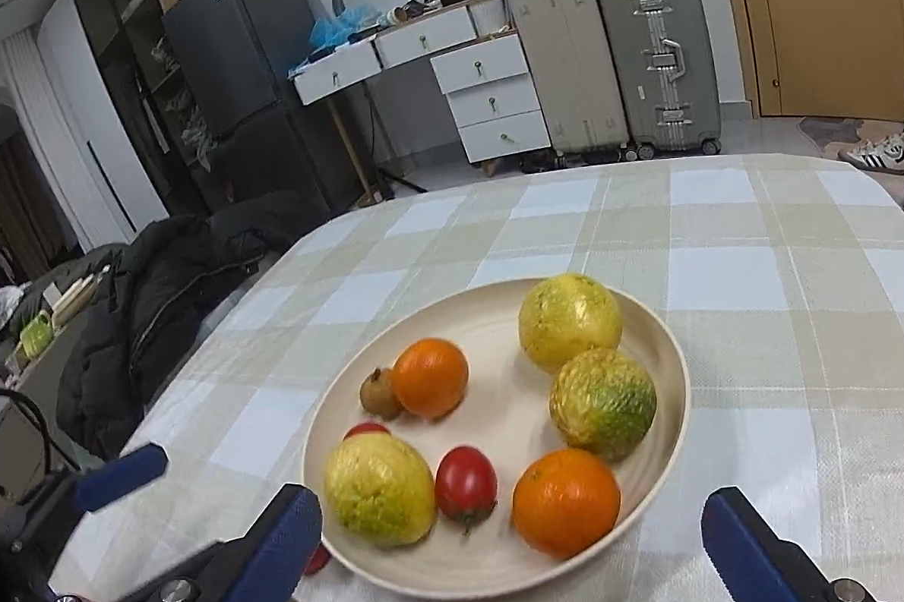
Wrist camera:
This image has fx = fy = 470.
### Would a gripper moving from the black coat to the yellow fruit at pixel column 567, row 316 need to go rightward in the frame?
yes

### If you nudge a selection box from the black coat to the large orange at pixel column 567, row 498 on this image using arrow keys, do you press left or right?
right

